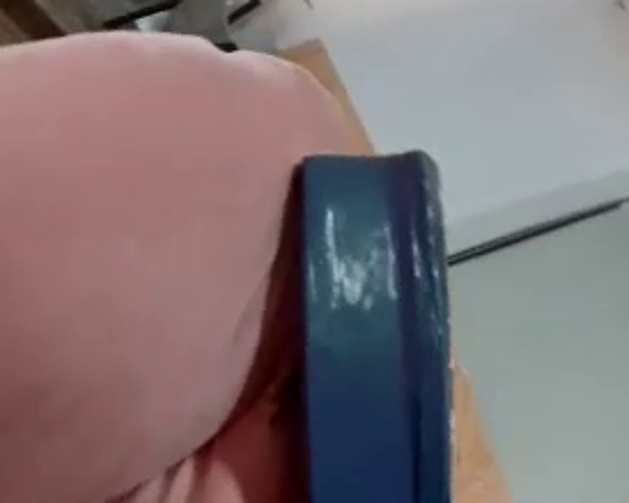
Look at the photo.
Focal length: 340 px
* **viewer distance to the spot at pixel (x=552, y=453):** 80.3 cm
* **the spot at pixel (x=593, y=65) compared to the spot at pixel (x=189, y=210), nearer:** The spot at pixel (x=189, y=210)
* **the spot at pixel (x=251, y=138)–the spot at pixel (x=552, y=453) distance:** 121.8 cm
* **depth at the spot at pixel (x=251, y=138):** 10.4 cm
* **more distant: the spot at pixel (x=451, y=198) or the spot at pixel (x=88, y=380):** The spot at pixel (x=451, y=198)
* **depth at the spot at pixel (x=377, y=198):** 10.4 cm
